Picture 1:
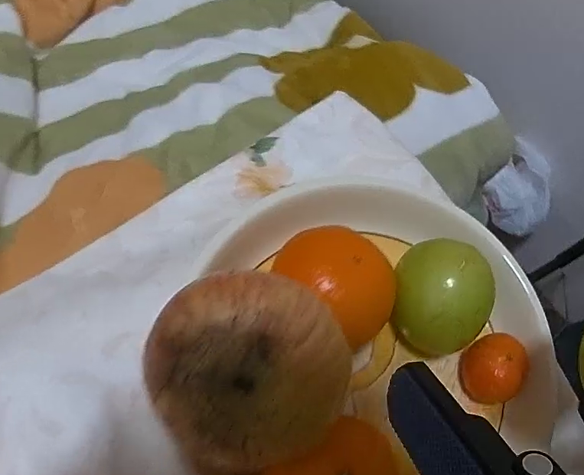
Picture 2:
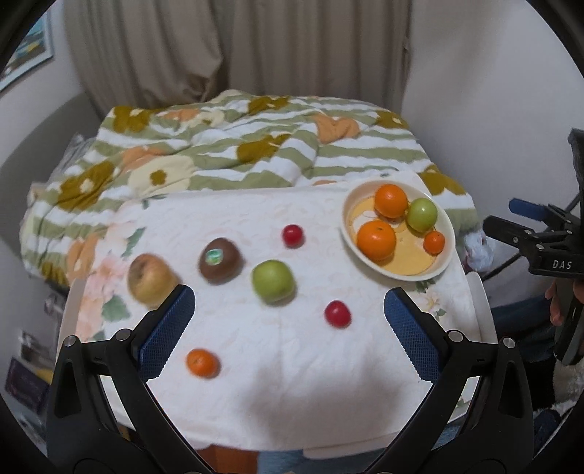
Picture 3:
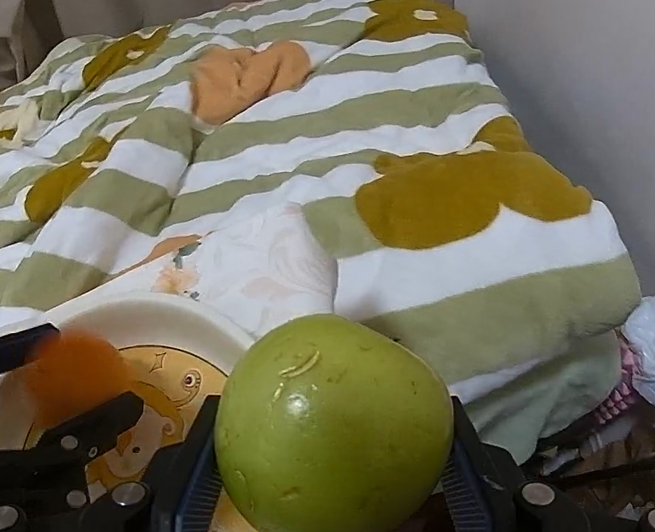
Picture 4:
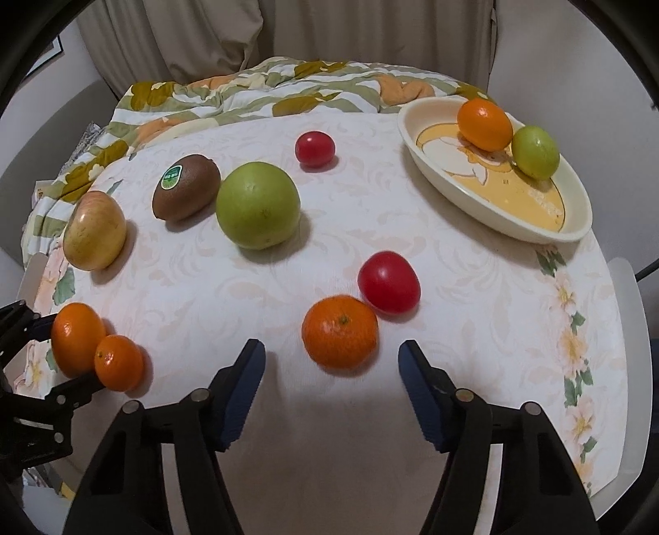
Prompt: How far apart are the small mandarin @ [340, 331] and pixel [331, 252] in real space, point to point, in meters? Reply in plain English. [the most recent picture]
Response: A straight line from the small mandarin @ [340, 331] to pixel [331, 252] would be 0.065 m long.

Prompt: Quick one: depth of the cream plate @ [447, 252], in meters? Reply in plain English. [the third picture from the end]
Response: Measured from the camera, the cream plate @ [447, 252] is 0.281 m away.

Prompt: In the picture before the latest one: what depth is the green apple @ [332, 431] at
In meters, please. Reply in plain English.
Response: The green apple @ [332, 431] has a depth from the camera of 0.080 m.

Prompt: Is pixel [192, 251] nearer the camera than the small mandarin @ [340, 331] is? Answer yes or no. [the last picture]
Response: No

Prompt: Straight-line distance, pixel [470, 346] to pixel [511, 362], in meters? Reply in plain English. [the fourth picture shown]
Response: Between pixel [470, 346] and pixel [511, 362], the distance is 0.031 m.

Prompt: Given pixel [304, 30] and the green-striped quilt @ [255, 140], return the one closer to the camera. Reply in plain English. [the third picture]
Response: In the depth comparison of pixel [304, 30] and the green-striped quilt @ [255, 140], the closer one is the green-striped quilt @ [255, 140].

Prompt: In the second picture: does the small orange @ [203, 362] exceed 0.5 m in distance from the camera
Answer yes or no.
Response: No

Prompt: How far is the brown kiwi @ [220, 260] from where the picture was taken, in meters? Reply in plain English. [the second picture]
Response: Seen from the camera, the brown kiwi @ [220, 260] lies at a depth of 0.273 m.

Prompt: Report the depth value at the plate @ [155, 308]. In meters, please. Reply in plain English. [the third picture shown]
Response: Judging by eye, the plate @ [155, 308] is 0.218 m from the camera.

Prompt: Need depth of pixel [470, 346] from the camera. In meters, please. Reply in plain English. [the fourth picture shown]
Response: The distance between the lens and pixel [470, 346] is 0.123 m.

